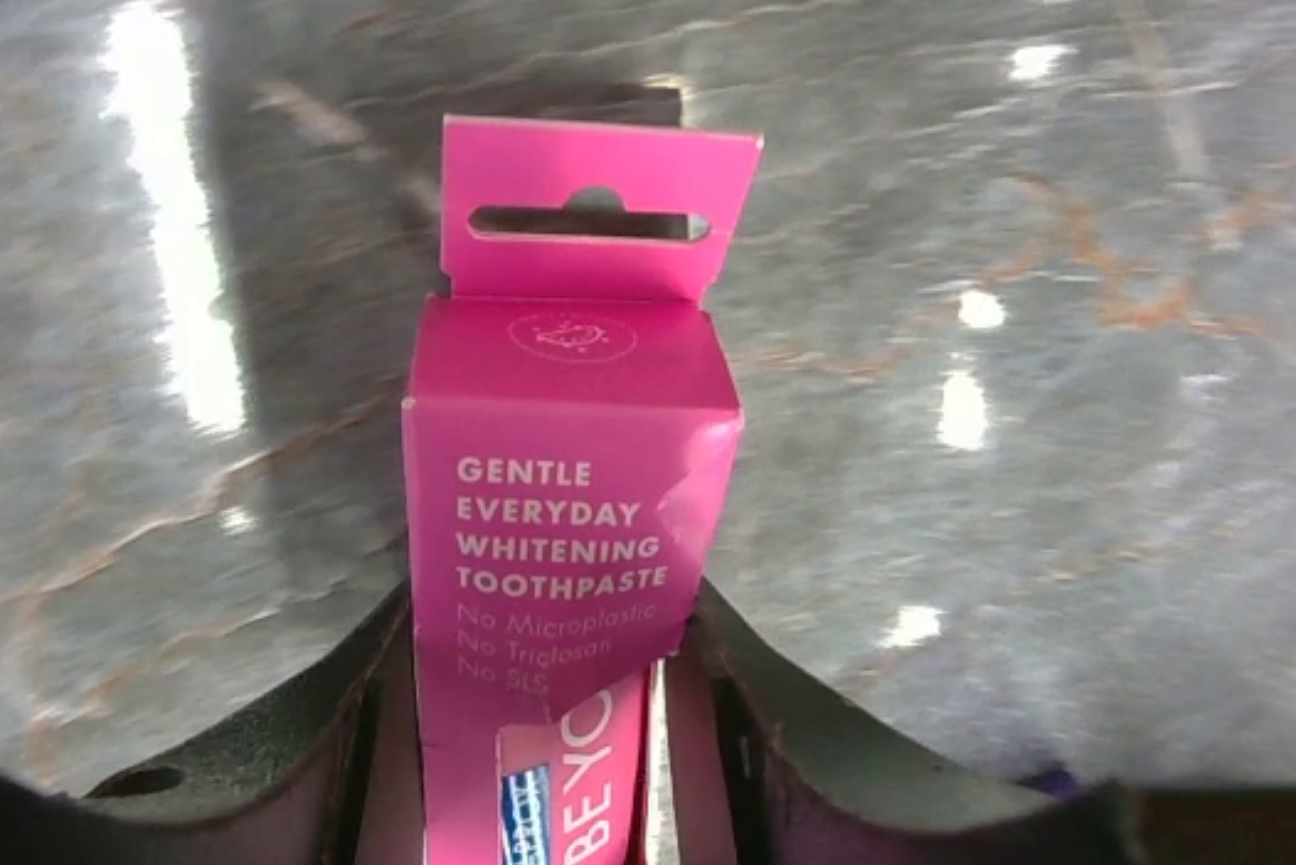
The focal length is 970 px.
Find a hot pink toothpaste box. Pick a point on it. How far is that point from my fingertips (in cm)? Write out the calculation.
Where the fingertips would meet: at (552, 595), depth ≈ 14.9 cm
Hot pink toothpaste box: at (567, 410), depth ≈ 10.4 cm
Forward = object depth − fingertip depth = 10.4 − 14.9 = -4.5 cm
Right of the fingertips ≈ 0.2 cm
Down from the fingertips ≈ -2.5 cm
Distance = √(forward² + right² + down²) = √((-4.5)² + 0.2² + (-2.5)²) = 5.2 cm
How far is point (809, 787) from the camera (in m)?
0.069
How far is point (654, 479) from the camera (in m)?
0.107
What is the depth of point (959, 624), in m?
0.178
